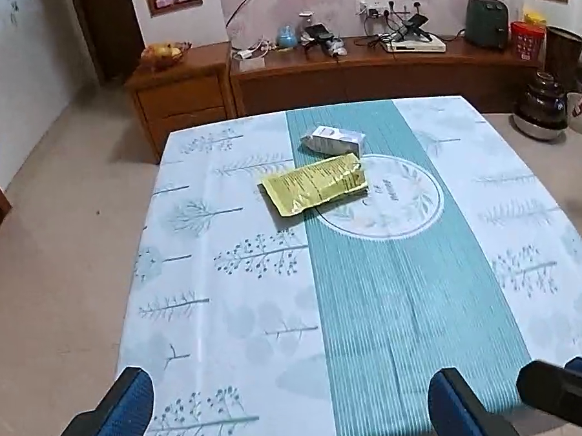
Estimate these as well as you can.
Prompt: What is the true length of the yellow wrapper at pixel <321, 181>, not its size in pixels (millimetres)? Number only.
Response: 143

Prompt: Quick one: depth of the yellow wrapper at pixel <321, 181> (millimetres)? Number only.
Response: 565

